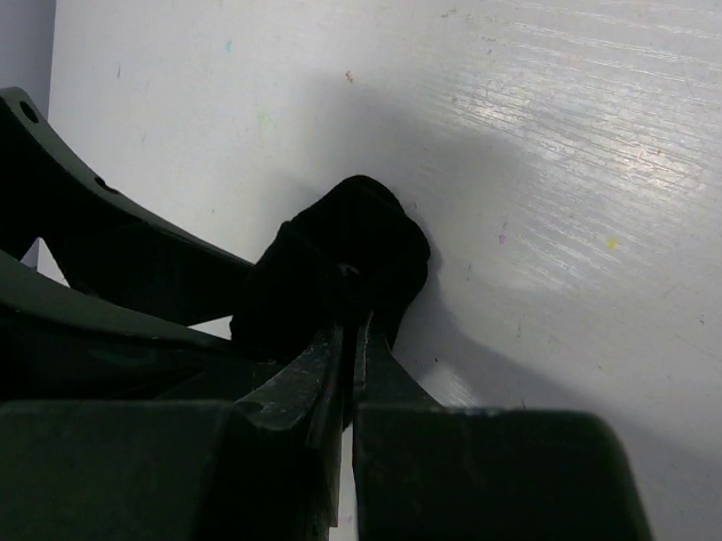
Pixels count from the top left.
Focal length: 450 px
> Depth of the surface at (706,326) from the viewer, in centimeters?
10.5 centimeters
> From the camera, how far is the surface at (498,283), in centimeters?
14.2 centimeters
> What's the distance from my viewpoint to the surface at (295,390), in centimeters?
8.3 centimeters
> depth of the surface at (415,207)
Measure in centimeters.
16.4 centimeters
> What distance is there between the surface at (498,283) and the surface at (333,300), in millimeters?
53 millimeters
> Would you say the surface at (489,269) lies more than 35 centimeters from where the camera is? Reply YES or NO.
NO
